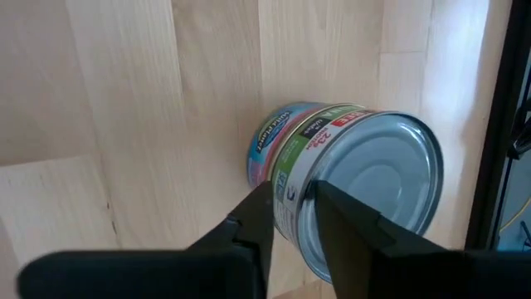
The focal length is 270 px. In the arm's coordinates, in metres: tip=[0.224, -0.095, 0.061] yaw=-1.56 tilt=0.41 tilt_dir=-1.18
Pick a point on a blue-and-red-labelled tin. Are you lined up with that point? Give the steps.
Blue-and-red-labelled tin: at (280, 123)
Where the gripper would land: (281, 186)
Error right in the picture ≈ 0.016 m
Error up in the picture ≈ 0.023 m
Picture right, in the arm's axes = (cos(yaw), sin(yaw)) = (cos(-1.56), sin(-1.56)) = (0.011, -1.000)
Picture up, in the arm's axes = (-sin(yaw), cos(yaw)) = (1.000, 0.011)
Move = error right × picture right + error up × picture up = 0.016 × (0.011, -1.000) + 0.023 × (1.000, 0.011) = (0.023, -0.016) m
New position = tip + move = (0.224, -0.095) + (0.023, -0.016) = (0.247, -0.111) m
Distance to move = √(0.023² + (-0.016)²) = 0.028 m
Lined up (within 0.02 m)? 0.028 ≥ 0.02, so no
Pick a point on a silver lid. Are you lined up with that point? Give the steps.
Silver lid: at (380, 162)
Where the gripper would land: (281, 186)
Error right in the picture ≈ 0.045 m
Error up in the picture ≈ 0.010 m
Picture right, in the arm's axes = (cos(yaw), sin(yaw)) = (cos(-1.56), sin(-1.56)) = (0.011, -1.000)
Picture up, in the arm's axes = (-sin(yaw), cos(yaw)) = (1.000, 0.011)
Move = error right × picture right + error up × picture up = 0.045 × (0.011, -1.000) + 0.010 × (1.000, 0.011) = (0.010, -0.045) m
New position = tip + move = (0.224, -0.095) + (0.010, -0.045) = (0.234, -0.140) m
Distance to move = √(0.010² + (-0.045)²) = 0.046 m
Lined up (within 0.02 m)? 0.046 ≥ 0.02, so no
